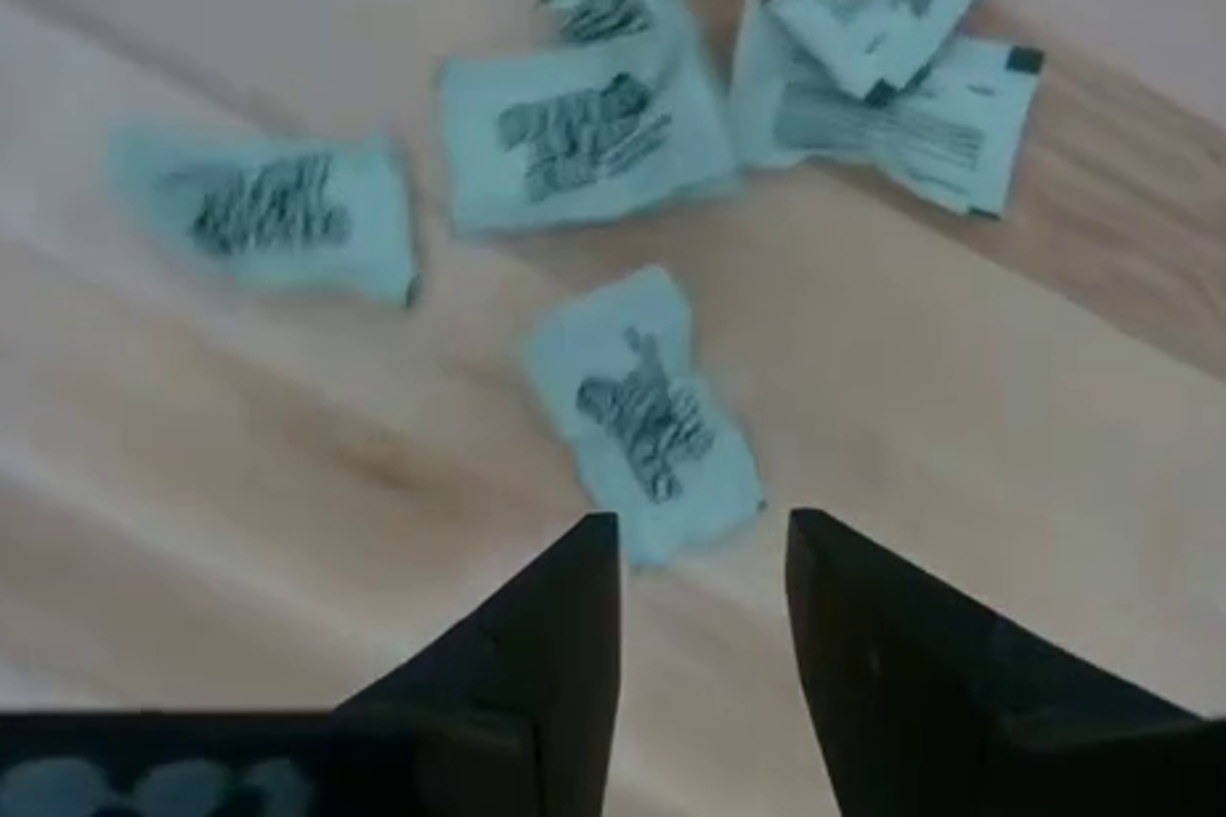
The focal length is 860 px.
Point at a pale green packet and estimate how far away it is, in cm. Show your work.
Position in the image: (938, 139)
Opposite edges: (736, 79), (1020, 135)
Size in the image = sqrt((1020 - 736)**2 + (135 - 79)**2) = 289 px
Real size ~ 6.0 cm
Depth = focal length * real size / size in the image = 860 * 6.0 / 289 = 17.9 cm
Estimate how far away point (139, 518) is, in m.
0.18
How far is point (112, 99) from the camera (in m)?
0.18
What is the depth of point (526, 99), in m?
0.18
